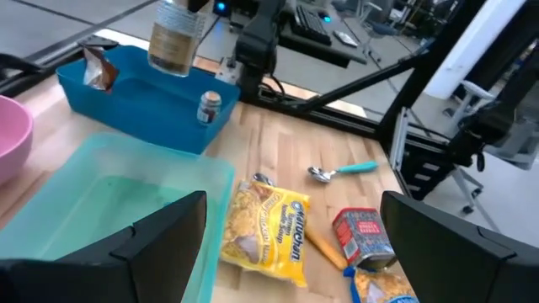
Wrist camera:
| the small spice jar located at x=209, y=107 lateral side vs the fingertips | left |
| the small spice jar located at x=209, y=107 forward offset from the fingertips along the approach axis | 409 mm |
